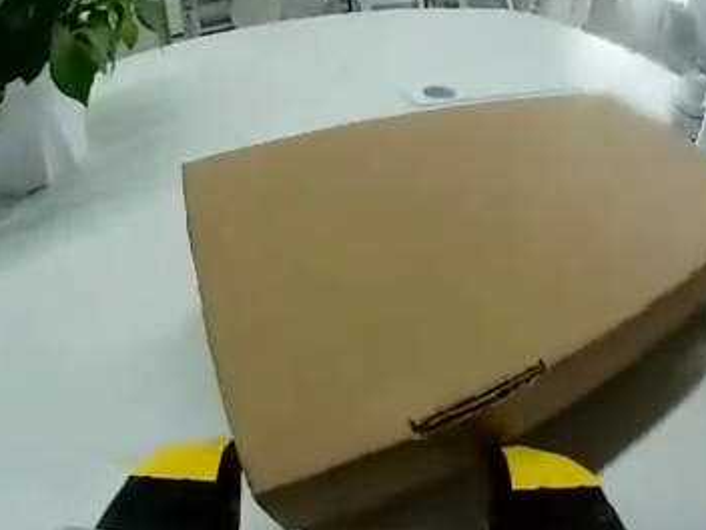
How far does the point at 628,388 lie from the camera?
187mm

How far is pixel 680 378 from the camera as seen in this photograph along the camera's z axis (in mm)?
185

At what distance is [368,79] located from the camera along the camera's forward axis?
1.698 feet

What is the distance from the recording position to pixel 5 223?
326mm

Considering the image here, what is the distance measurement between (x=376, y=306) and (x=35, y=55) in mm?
394

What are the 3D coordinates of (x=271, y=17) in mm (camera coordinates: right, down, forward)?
(-530, -1564, 2323)

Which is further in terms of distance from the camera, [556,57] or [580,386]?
[556,57]

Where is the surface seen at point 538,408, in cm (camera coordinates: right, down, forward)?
(5.5, 4.4, 11.4)

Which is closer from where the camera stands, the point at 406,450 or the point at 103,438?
the point at 406,450

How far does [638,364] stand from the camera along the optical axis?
196 mm

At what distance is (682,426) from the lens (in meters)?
0.164

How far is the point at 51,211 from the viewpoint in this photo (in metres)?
0.332

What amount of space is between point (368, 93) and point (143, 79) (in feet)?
1.348

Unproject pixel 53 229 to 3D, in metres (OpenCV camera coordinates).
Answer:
(-0.270, -0.029, 0.310)

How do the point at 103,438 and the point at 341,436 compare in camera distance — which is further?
the point at 103,438

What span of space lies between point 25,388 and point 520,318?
0.892 feet

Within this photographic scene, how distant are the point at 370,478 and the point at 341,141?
139 millimetres

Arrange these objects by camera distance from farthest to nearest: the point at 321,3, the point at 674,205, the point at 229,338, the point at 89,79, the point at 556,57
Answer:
1. the point at 321,3
2. the point at 556,57
3. the point at 89,79
4. the point at 674,205
5. the point at 229,338

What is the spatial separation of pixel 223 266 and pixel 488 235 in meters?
0.087

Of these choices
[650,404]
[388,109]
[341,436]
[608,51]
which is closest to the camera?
[341,436]

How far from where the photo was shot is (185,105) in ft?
1.600

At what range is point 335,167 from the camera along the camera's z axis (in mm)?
167

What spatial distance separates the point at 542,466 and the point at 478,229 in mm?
79
